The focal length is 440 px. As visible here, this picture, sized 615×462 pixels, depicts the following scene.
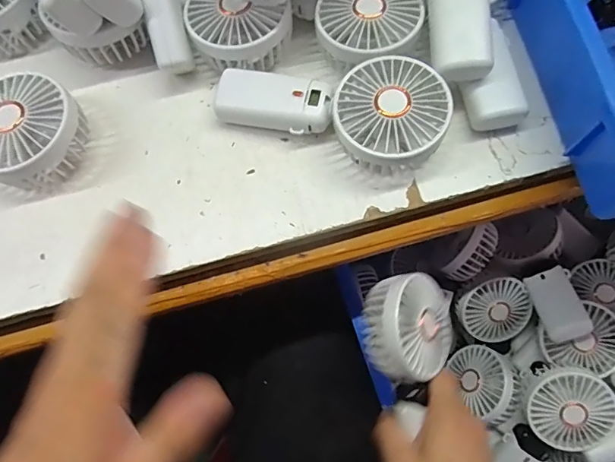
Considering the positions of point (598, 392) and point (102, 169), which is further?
point (598, 392)

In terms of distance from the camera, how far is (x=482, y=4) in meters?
0.330

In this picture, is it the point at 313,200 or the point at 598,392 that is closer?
the point at 313,200

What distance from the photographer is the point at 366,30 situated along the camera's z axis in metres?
0.349

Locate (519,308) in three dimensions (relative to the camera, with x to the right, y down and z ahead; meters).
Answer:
(0.265, 0.097, 0.548)

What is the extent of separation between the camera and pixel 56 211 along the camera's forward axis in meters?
0.346

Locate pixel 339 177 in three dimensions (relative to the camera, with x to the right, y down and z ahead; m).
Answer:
(0.026, -0.043, 0.356)

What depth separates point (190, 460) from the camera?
20.8cm

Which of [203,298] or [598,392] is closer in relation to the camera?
[203,298]

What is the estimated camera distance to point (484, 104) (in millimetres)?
346

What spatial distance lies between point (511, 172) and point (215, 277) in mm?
252

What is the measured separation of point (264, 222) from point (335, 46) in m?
0.152

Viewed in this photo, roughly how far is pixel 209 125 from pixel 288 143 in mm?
69

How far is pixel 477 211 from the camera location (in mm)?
361

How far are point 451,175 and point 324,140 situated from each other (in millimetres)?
107

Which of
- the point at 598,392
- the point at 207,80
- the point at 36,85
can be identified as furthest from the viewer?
the point at 598,392

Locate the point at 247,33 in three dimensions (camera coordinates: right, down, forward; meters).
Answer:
(-0.048, -0.158, 0.351)

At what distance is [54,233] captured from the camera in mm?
341

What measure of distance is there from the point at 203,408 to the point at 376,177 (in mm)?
220

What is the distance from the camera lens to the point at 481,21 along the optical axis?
331 millimetres

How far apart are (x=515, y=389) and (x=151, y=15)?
0.536 meters

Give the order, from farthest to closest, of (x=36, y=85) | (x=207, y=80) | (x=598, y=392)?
(x=598, y=392) → (x=207, y=80) → (x=36, y=85)

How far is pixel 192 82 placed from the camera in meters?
0.387
